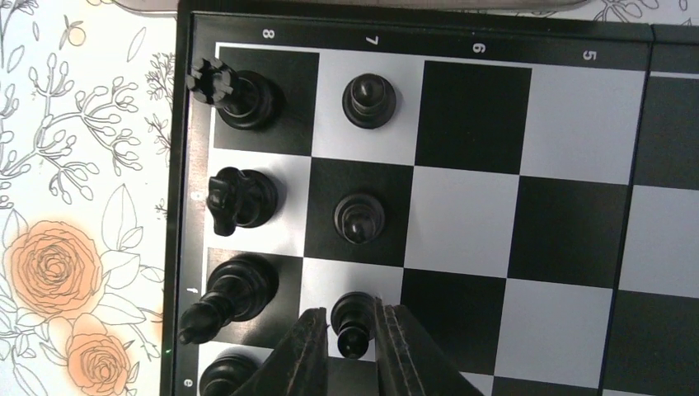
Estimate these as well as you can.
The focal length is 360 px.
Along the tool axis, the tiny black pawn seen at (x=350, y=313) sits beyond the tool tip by 8 mm.
